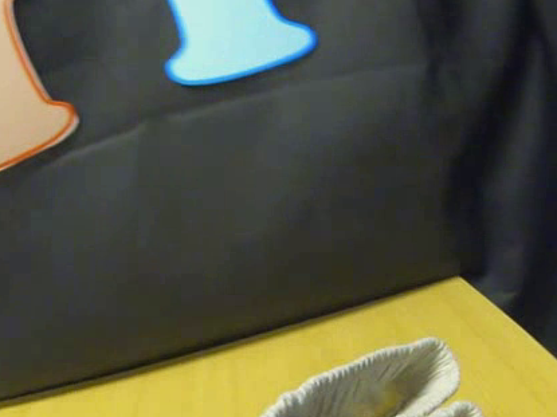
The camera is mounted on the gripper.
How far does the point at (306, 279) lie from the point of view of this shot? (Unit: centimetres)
Estimated at 56.3 cm.
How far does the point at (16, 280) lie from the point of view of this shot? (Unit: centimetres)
Estimated at 50.2 cm.
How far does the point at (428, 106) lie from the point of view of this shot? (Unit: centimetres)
Estimated at 53.3 cm.
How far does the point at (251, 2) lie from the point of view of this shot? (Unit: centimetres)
Estimated at 48.2 cm.
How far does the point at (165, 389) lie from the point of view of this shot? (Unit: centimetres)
Estimated at 47.7 cm.
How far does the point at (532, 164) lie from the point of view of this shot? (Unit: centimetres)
Estimated at 57.2 cm.
